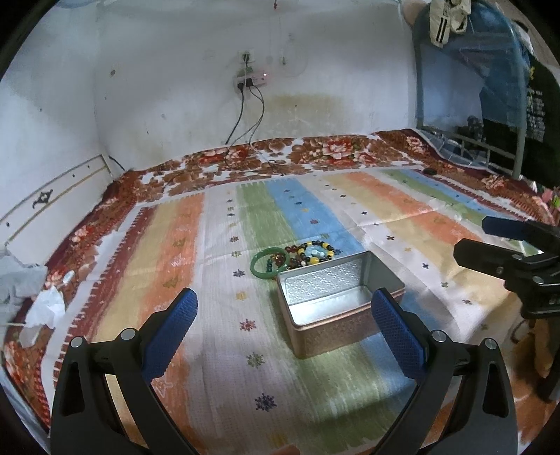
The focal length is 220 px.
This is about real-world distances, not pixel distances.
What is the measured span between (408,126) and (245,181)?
128.2 centimetres

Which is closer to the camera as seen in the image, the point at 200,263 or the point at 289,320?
the point at 289,320

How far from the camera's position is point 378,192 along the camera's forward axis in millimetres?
654

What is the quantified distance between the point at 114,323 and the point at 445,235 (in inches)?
28.25

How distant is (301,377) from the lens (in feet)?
0.677

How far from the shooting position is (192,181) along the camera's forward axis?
87.7cm

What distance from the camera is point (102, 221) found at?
0.613 metres

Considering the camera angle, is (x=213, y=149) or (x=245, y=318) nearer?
(x=245, y=318)

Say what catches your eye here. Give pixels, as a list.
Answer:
- open tin (336, 308)

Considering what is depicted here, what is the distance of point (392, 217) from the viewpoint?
512 millimetres

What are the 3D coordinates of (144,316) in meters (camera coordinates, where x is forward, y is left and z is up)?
(0.281, 0.229, -0.140)

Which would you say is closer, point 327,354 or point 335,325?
point 335,325

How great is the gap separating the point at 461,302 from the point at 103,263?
0.781 meters

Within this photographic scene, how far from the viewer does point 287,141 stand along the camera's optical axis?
1.101 metres

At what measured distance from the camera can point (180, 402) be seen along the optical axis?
0.167 metres

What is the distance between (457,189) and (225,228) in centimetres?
90.2

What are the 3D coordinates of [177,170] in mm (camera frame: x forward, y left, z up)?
(984, 545, 316)

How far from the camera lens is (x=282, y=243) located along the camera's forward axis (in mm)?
452
